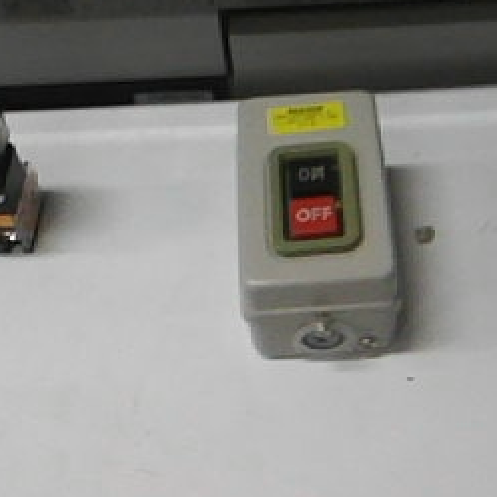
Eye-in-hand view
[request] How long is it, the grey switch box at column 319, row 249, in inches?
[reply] 4.2 in.
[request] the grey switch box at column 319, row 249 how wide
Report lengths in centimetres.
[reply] 5.5 cm.
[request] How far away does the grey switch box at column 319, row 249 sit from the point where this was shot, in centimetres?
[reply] 35.4 cm.
